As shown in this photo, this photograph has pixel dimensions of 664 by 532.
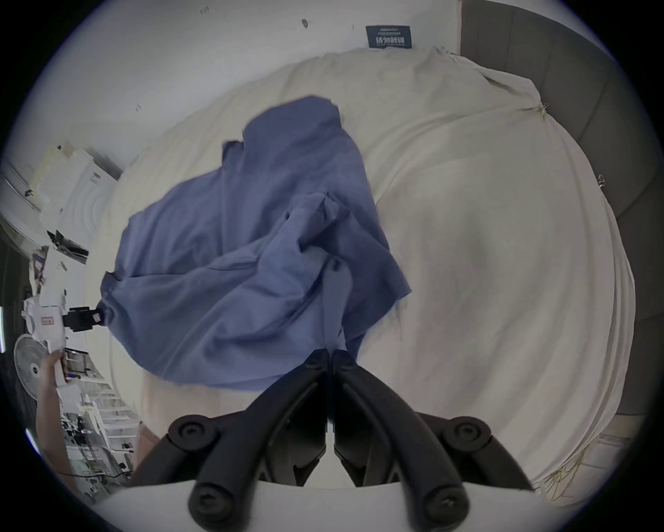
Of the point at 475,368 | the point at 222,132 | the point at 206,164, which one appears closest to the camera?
the point at 475,368

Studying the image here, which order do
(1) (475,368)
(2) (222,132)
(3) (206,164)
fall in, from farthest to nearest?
(2) (222,132)
(3) (206,164)
(1) (475,368)

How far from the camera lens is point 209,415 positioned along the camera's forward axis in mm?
165

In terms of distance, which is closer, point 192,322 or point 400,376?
point 400,376

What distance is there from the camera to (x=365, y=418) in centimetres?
5.6

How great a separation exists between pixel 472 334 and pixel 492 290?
0.043 meters

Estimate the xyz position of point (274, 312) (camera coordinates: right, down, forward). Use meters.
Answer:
(-0.048, 0.039, 0.157)

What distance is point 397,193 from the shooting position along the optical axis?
17.9cm

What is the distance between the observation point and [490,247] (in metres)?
0.143

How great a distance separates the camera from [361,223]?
0.174 m

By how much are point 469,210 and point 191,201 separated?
379mm

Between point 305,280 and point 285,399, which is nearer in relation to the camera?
point 285,399

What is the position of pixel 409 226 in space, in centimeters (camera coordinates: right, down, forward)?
(7.1, -3.6, 16.8)

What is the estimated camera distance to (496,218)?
14.6 cm

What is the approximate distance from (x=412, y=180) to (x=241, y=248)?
0.630 ft

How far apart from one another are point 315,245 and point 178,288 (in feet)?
0.630

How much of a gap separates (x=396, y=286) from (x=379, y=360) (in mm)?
63

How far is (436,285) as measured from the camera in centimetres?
15.1

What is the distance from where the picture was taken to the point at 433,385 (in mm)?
129

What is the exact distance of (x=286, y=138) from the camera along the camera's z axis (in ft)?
0.707

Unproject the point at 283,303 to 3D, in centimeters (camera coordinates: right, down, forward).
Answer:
(-4.0, 3.1, 15.7)

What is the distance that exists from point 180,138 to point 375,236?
76.1cm
